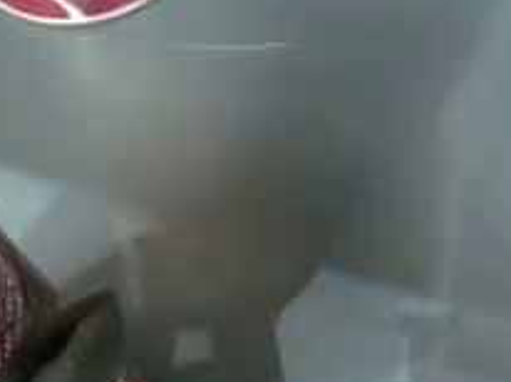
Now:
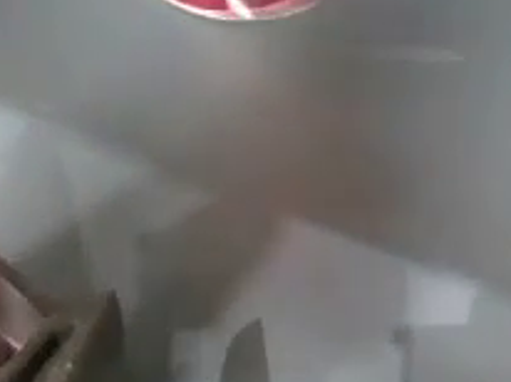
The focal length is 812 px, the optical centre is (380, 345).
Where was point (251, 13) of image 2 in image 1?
[86, 17]
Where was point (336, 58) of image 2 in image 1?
[176, 55]
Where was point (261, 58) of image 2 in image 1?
[110, 60]
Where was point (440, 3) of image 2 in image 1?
out of view
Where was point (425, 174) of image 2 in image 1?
[261, 162]
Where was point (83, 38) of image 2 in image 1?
out of view
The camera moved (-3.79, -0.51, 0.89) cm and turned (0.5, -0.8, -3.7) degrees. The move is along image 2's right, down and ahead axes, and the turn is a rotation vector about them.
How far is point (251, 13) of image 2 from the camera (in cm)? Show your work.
Same point in image 1: (86, 17)
Lens distortion: small
Without the rotation = (86, 17) rotated by (-0.5, 0.8, 3.7) degrees = (121, 9)
Disparity in x = 121 − 251 = -130 px
Pixels from centre = 121 − 380 = -259 px
Depth = (focal length × move right − pixels from centre × move ahead) ÷ disparity = (812 × (-3.79) − (-259) × 0.89) ÷ (-130) = (-3077.48 − (-230.51)) ÷ (-130) = -2846.97 ÷ (-130) = 21.9 cm
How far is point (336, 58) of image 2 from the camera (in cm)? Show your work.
Same point in image 1: (176, 55)
Lens distortion: small
Without the rotation = (176, 55) rotated by (-0.5, 0.8, 3.7) degrees = (207, 52)
Disparity in x = 207 − 336 = -129 px
Pixels from centre = 207 − 380 = -173 px
Depth = (focal length × move right − pixels from centre × move ahead) ÷ disparity = (812 × (-3.79) − (-173) × 0.89) ÷ (-129) = (-3077.48 − (-153.97)) ÷ (-129) = -2923.51 ÷ (-129) = 22.7 cm
